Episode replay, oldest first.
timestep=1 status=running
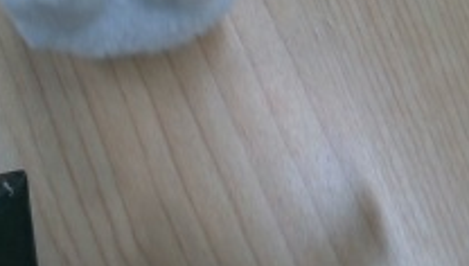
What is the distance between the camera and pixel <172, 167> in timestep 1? 0.128m
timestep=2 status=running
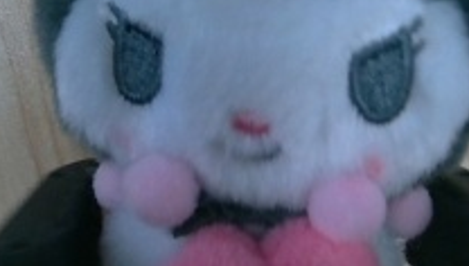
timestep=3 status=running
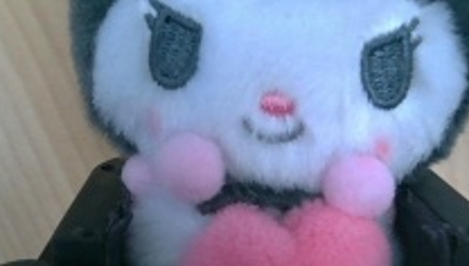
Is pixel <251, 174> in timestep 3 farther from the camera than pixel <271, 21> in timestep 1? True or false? false
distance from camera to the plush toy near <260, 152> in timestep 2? 0.058m
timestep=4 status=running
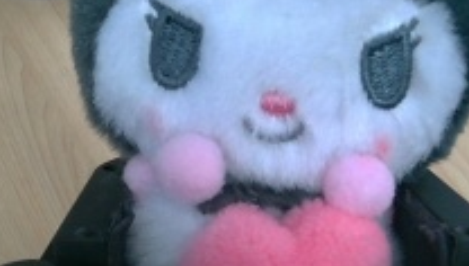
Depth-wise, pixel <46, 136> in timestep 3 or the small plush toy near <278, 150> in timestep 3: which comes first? the small plush toy near <278, 150> in timestep 3
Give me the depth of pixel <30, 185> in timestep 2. 0.109m
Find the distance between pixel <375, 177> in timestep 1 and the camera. 0.131m
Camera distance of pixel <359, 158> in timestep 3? 0.075m
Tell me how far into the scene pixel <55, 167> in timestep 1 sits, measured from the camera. 0.126m
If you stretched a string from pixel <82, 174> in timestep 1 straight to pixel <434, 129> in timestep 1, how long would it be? 0.095m
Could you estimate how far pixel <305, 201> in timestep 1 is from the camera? 0.129m
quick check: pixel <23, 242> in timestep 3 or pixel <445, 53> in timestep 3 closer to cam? pixel <445, 53> in timestep 3
